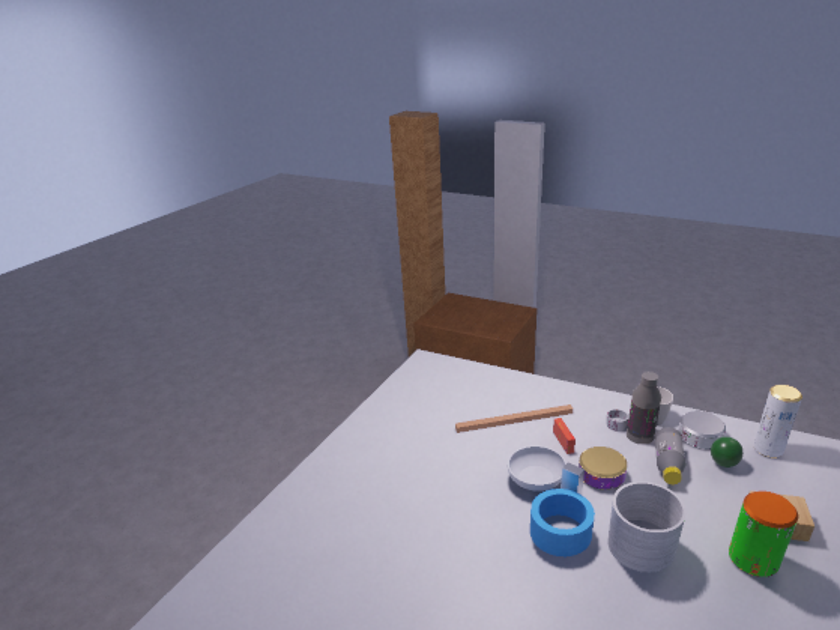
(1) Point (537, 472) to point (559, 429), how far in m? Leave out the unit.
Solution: 0.111
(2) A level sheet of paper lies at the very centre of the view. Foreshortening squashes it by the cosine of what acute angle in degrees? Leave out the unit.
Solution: 64
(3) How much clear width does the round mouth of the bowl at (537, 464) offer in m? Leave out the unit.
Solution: 0.099
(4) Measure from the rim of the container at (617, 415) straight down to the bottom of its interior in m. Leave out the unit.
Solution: 0.019
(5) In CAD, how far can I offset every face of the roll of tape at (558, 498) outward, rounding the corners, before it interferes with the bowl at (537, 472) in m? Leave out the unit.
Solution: 0.028
